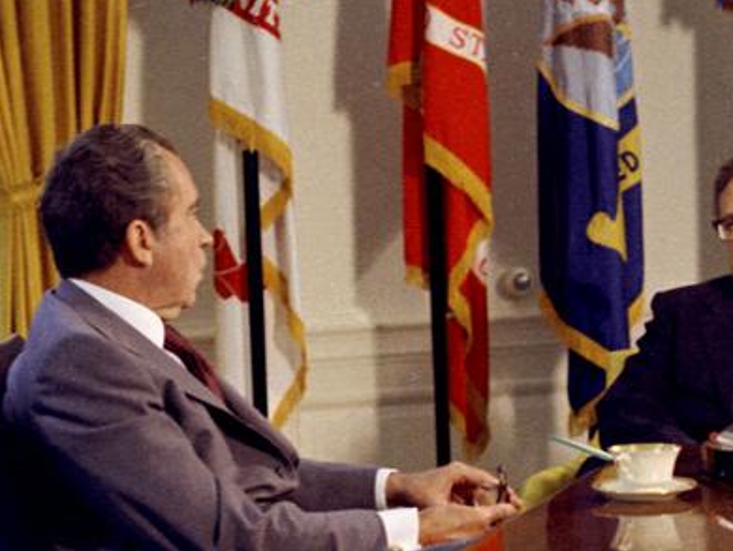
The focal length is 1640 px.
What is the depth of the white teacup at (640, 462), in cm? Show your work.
Endpoints: (609, 451), (680, 449)
Physical size ~ 10.1 cm
Apparent size = sqrt((680 - 609)**2 + (451 - 449)**2) = 71 px
Depth = focal length * physical size / apparent size = 1640 * 10.1 / 71 = 233.3 cm
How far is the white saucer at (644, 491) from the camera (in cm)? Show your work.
Endpoints: (592, 487), (697, 487)
Physical size ~ 14.6 cm
Apparent size = 697 - 592 = 105 px
Depth = focal length * physical size / apparent size = 1640 * 14.6 / 105 = 228.0 cm
